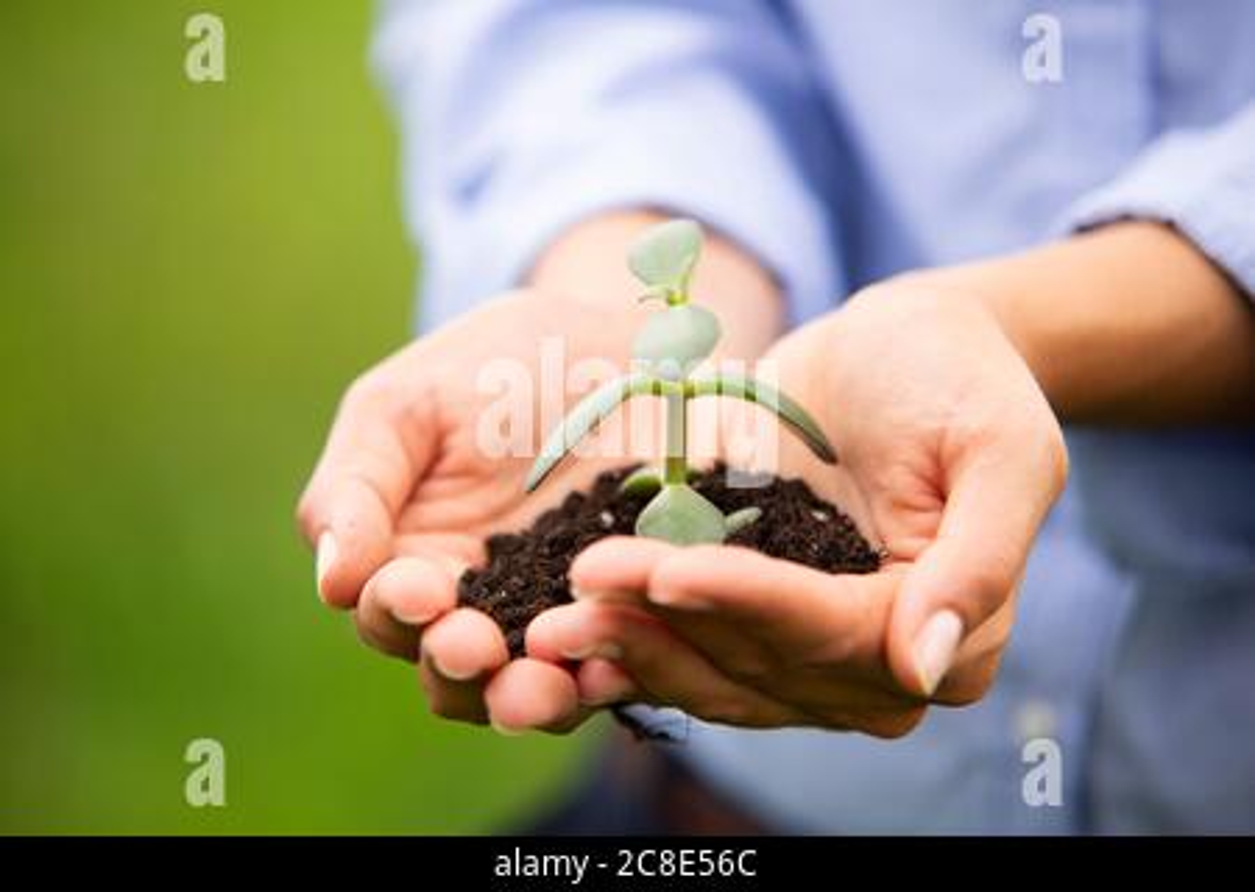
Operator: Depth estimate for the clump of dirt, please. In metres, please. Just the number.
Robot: 0.647
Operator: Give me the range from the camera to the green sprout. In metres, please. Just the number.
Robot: 0.600
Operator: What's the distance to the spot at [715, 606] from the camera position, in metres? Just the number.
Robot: 0.524
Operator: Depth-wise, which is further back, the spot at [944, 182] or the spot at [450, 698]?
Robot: spot at [944, 182]
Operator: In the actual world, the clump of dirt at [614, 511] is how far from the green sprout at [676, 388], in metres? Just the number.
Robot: 0.060
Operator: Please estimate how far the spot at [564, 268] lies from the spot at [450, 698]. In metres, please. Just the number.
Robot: 0.211
